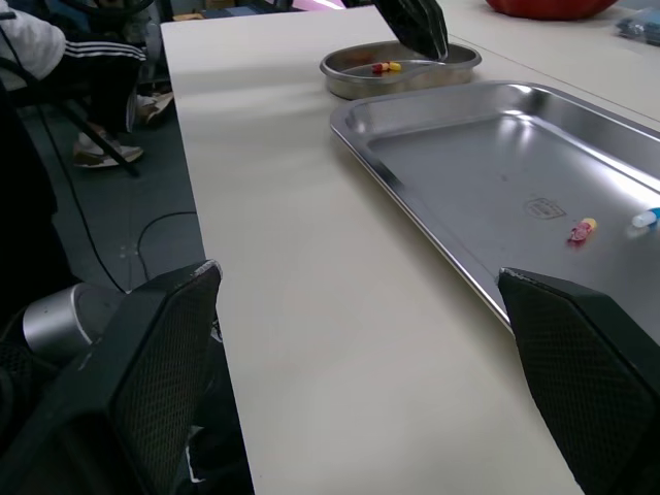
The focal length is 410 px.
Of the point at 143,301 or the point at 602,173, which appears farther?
the point at 602,173

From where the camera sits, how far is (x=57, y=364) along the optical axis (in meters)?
0.318

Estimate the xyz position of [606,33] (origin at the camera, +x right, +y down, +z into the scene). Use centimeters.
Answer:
(41.2, -32.2, 58.6)

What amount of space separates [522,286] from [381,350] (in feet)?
0.303

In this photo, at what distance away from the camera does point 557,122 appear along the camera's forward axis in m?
0.339

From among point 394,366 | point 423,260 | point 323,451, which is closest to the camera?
point 323,451

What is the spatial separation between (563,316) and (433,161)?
0.239m

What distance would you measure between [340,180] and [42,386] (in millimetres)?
268

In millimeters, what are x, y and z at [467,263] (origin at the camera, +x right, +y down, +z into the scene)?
(64, 6, 187)

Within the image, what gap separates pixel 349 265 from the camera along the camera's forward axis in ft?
0.699

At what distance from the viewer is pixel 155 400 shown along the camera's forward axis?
0.065 metres

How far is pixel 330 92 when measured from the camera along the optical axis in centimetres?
40.9

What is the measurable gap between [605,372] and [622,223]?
22.6cm

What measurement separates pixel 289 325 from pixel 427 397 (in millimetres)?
67

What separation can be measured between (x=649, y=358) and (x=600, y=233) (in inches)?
8.17

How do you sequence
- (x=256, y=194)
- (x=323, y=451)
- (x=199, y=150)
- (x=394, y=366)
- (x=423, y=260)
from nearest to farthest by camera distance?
(x=323, y=451)
(x=394, y=366)
(x=423, y=260)
(x=256, y=194)
(x=199, y=150)

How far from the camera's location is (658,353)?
0.061 metres

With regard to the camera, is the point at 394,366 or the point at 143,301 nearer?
the point at 143,301

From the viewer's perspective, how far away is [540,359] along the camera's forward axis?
8.2cm

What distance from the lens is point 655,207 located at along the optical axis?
238 mm

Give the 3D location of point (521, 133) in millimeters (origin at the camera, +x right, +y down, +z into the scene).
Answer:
(161, -98, 334)

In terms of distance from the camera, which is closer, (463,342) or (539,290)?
(539,290)

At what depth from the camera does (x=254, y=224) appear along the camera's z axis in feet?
0.792
